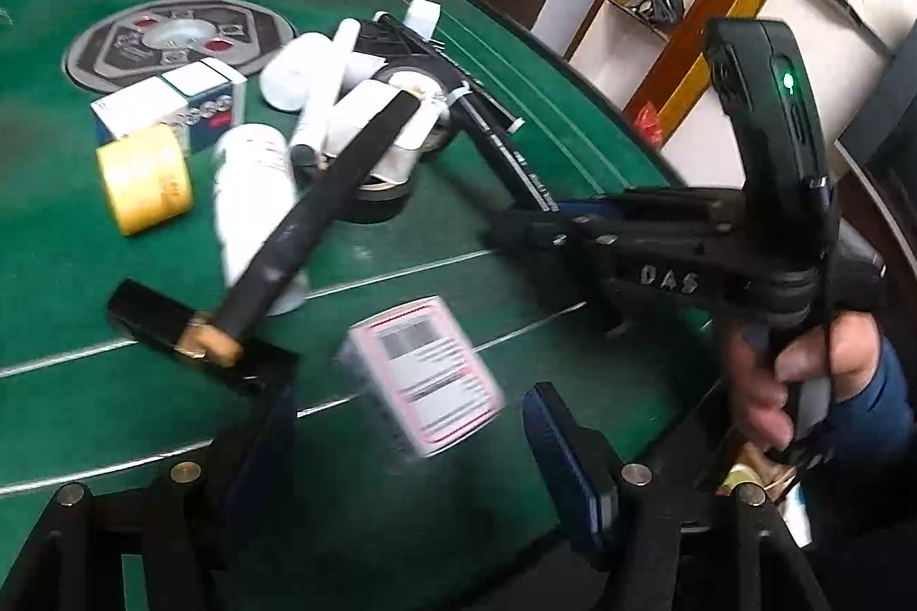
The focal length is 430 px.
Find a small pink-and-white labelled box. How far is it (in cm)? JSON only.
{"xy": [427, 373], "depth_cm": 13.0}
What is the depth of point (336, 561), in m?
0.117
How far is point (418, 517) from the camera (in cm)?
13.4
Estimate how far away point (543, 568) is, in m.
0.128
